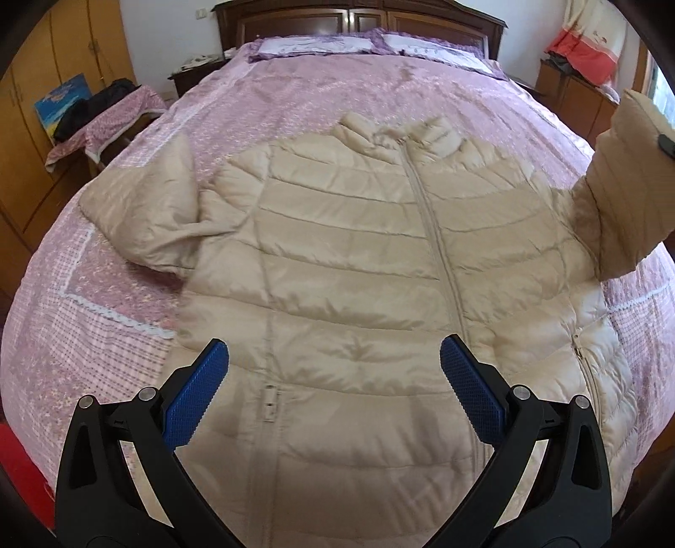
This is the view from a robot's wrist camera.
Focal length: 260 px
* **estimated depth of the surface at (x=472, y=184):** 10 in.
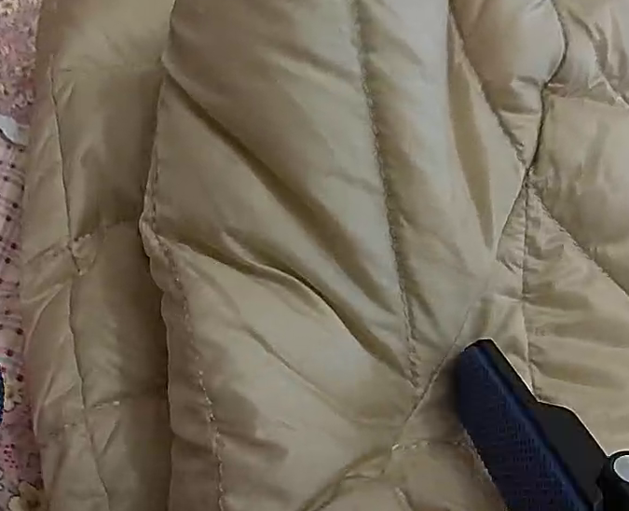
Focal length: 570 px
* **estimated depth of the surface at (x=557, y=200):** 5 in.
